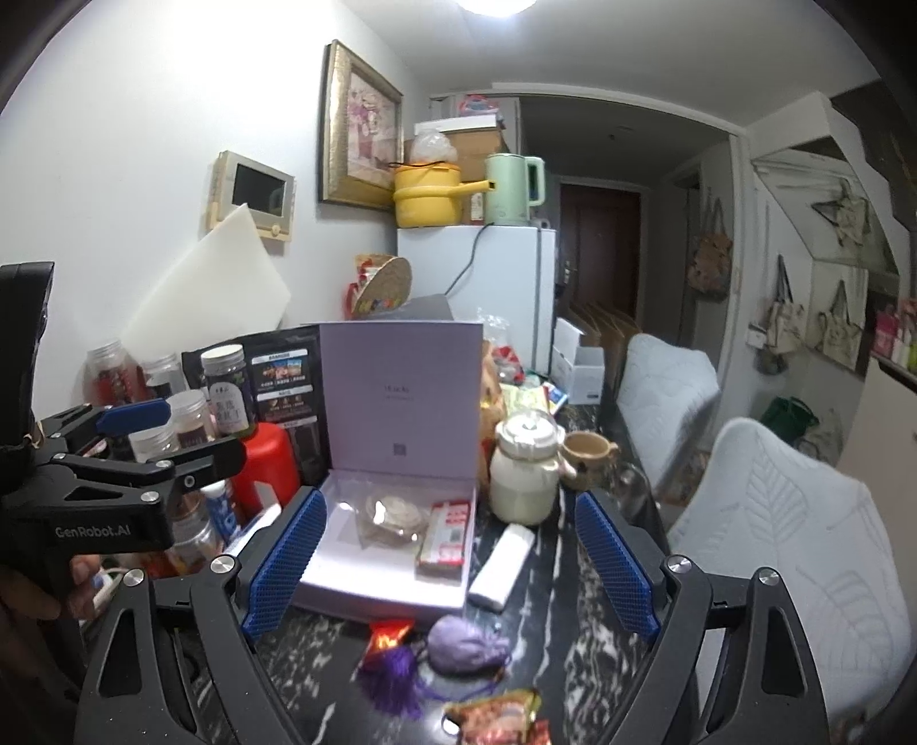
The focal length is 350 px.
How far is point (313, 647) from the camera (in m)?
0.289
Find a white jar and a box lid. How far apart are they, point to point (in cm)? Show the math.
White jar: pixel (526, 466), depth ≈ 43.9 cm
Box lid: pixel (402, 384), depth ≈ 46.9 cm
Offset in the image plane ≈ 19.4 cm
Depth offset = 46.9 − 43.9 = 3.0 cm
Straight-line distance = √(offset in the image plane² + depth offset²) = √(19.4² + 3.0²) = 19.6 cm
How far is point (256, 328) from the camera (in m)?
0.595
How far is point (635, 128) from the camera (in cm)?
150.2
